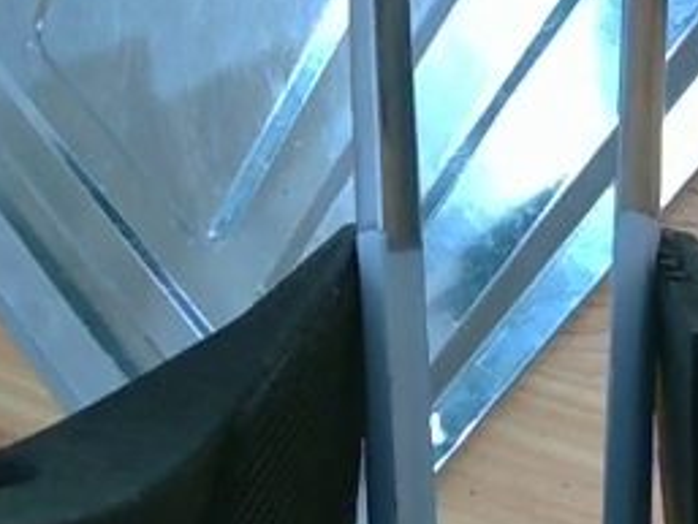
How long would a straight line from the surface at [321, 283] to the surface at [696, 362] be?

4.1 cm

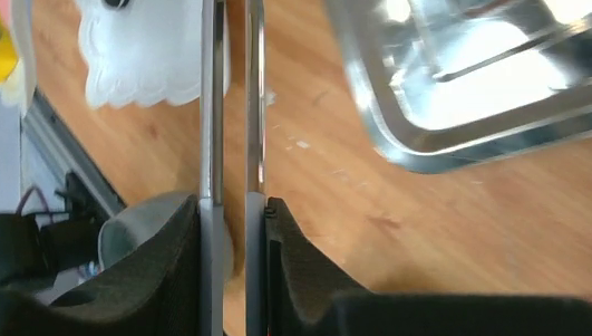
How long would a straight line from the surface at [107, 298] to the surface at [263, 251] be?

4.2 cm

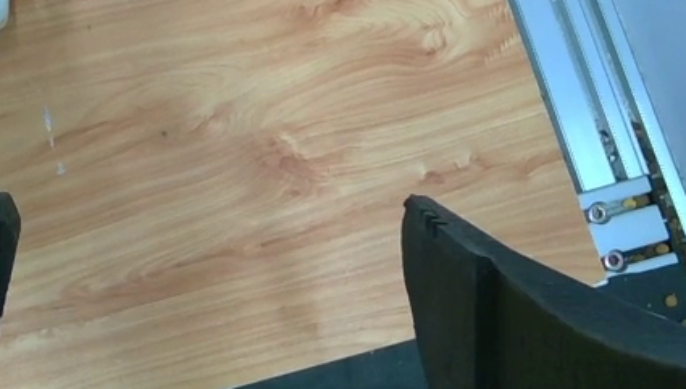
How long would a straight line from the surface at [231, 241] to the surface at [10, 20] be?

19.3 cm

